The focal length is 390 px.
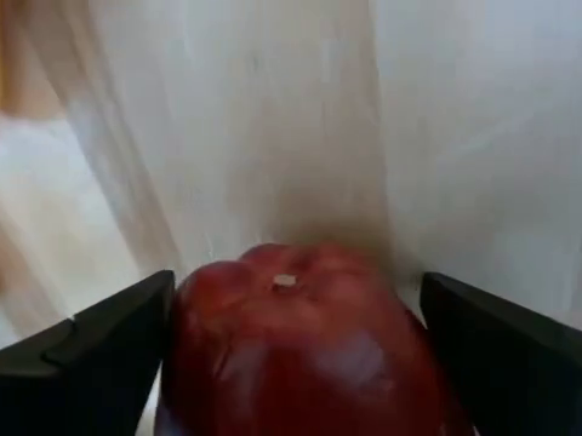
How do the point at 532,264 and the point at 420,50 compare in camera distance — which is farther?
the point at 532,264

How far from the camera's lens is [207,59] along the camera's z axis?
95mm

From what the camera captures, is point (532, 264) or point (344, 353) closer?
point (344, 353)

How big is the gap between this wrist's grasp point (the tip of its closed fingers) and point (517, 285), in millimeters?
58

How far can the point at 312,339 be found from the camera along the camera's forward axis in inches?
2.86

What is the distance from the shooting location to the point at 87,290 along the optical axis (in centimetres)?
15.3

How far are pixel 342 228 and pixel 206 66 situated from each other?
56 millimetres

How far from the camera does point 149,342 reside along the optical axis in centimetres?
8.6

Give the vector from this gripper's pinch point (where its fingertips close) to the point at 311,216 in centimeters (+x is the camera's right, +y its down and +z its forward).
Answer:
(0.3, -2.0, 0.3)

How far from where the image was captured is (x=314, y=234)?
0.115m

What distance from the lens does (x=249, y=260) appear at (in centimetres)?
9.4

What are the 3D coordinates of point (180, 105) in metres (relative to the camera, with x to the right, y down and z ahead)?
(-0.030, -0.030, 0.103)

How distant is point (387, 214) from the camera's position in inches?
4.21

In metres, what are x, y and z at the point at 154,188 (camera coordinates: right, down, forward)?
(-0.042, -0.009, 0.119)

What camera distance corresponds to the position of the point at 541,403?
2.73 inches

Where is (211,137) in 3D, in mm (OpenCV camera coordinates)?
(-22, -22, 106)

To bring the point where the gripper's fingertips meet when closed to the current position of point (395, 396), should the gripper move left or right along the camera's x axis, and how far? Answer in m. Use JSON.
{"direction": "right", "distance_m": 0.017}

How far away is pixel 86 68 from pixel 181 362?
0.081 meters

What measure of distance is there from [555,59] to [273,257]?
0.071 metres

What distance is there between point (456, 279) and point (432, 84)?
4.8 centimetres

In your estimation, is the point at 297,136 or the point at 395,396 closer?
the point at 395,396

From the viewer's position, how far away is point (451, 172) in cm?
9.7

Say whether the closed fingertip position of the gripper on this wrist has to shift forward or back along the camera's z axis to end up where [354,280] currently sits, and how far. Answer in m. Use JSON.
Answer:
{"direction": "back", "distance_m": 0.023}

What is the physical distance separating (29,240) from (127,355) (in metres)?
0.100

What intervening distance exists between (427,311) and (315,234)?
0.119ft
